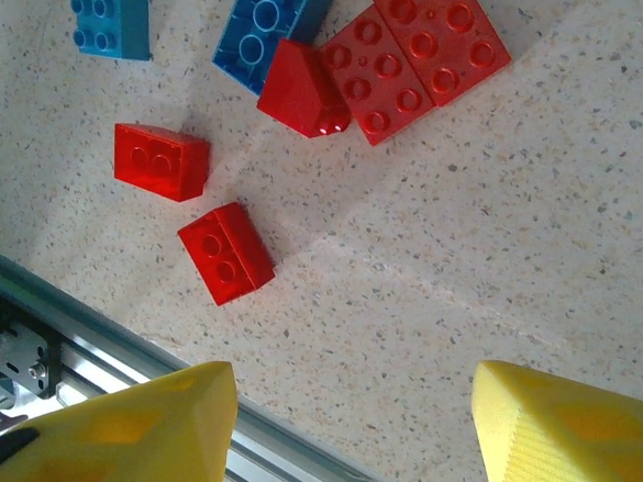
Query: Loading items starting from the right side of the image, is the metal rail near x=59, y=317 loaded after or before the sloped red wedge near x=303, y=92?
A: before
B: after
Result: B
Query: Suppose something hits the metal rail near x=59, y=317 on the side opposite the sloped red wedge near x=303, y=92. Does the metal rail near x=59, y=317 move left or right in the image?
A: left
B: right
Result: B
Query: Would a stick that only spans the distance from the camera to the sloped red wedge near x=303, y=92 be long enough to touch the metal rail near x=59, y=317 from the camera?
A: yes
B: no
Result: B
